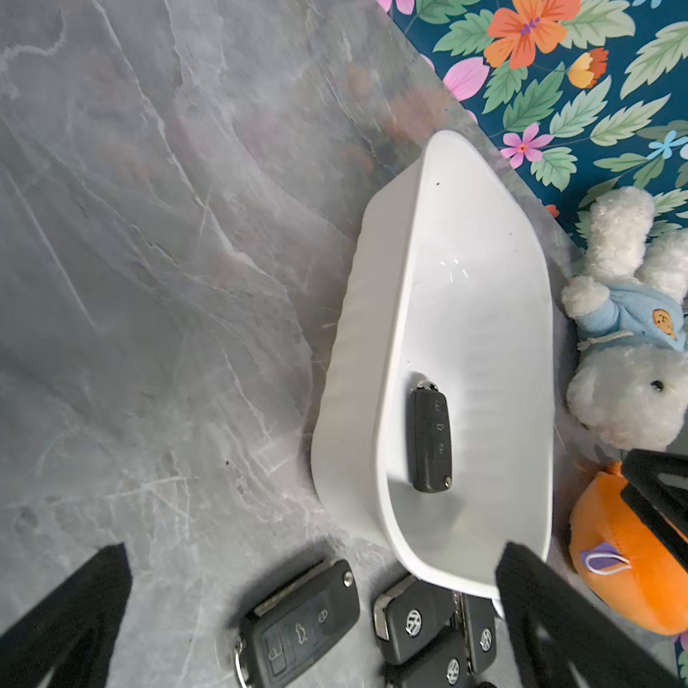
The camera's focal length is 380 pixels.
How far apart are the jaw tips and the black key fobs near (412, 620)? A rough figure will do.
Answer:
About 172 millimetres
